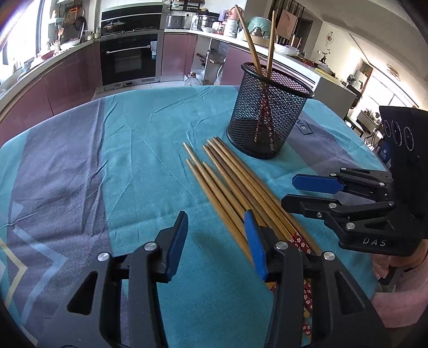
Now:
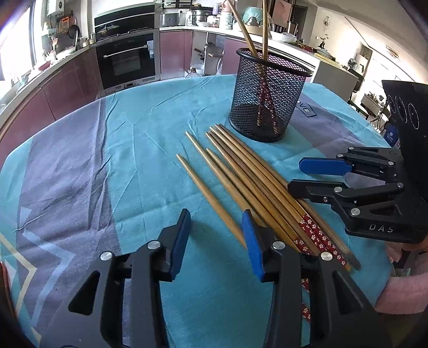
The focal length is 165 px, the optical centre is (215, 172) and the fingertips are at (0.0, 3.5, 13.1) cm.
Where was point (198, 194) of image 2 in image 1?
[193, 207]
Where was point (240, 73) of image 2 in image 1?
[243, 88]
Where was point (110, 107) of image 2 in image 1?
[109, 108]
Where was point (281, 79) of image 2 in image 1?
[282, 98]
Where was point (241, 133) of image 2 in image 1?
[238, 148]
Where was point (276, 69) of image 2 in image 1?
[279, 89]
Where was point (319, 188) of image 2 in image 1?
[313, 204]
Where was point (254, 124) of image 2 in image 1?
[251, 140]
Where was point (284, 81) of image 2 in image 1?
[285, 100]
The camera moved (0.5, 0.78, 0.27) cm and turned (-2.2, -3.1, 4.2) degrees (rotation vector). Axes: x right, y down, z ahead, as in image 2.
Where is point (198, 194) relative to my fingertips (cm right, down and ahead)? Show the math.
Match in image 1: (193, 207)
Lens distortion: small
Without the rotation = (193, 207) rotated by (2.2, 3.1, -4.2) degrees = (205, 201)
Shift in x = 205 − 198 = 7 px, too small to triangulate
Estimated depth ≈ 14.1 cm
Right of the camera = (x − centre x) × depth ÷ focal length = (198 − 215) × 14.1 ÷ 165 = -1.5 cm
Down from the camera = (y − centre y) × depth ÷ focal length = (194 − 172) × 14.1 ÷ 165 = 1.9 cm
From the fingertips = (right, down, depth) − fingertips = (-1.5, 1.9, 14.1) − (0.0, 3.5, 13.1) = (-1.5, -1.6, 1.0) cm
Would closing now pinch that exact spot? maybe
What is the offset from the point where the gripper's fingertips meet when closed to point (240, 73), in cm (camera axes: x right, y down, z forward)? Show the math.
Match in image 1: (243, 88)
Lens distortion: too large to triangulate
Estimated depth ≈ 15.4 cm
Right of the camera ≈ 2.7 cm
Down from the camera ≈ -10.8 cm
From the fingertips = (right, down, depth) − fingertips = (2.7, -10.8, 15.4) − (0.0, 3.5, 13.1) = (2.7, -14.3, 2.3) cm
Would closing now pinch that exact spot? no
